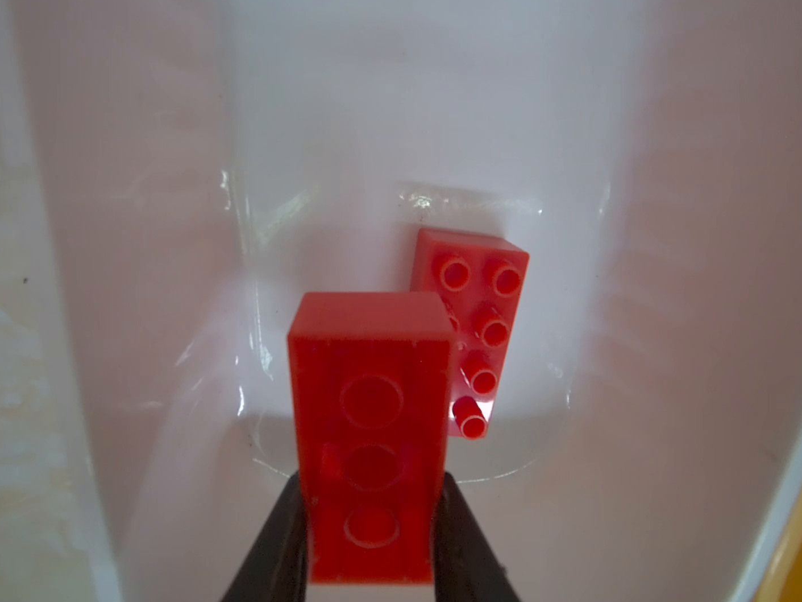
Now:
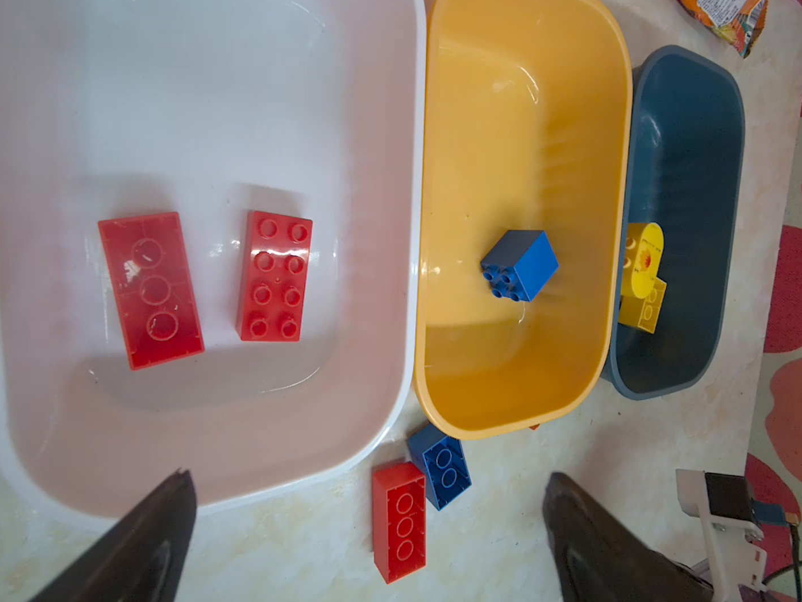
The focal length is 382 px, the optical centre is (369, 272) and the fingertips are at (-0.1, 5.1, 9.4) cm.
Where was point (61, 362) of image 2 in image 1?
[210, 436]
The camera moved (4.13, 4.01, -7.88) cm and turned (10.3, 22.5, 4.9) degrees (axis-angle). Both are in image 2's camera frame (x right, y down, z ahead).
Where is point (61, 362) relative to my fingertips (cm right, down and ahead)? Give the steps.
In image 1: (210, 436)
Lens distortion: small
Without the rotation = (210, 436) rotated by (-10.3, -22.5, -4.9) degrees = (-28, 627)
Shift in y = 627 - 362 = 265 px
Pixels from centre = 627 - 272 = 355 px
Depth = (focal length · move down - pixels from centre · move ahead) / shift = (382 · 4.01 - 355 · (-7.88)) / 265 = (1531.82 - (-2797.4)) / 265 = 4329.22 / 265 = 16.3 cm
Right of the camera ≈ -13.1 cm
Down from the camera ≈ 3.6 cm
Offset = (right, down, depth) - fingertips = (-13.1, 3.6, 16.3) - (-0.1, 5.1, 9.4) = (-13.0, -1.5, 6.9) cm
Between the fingers? no
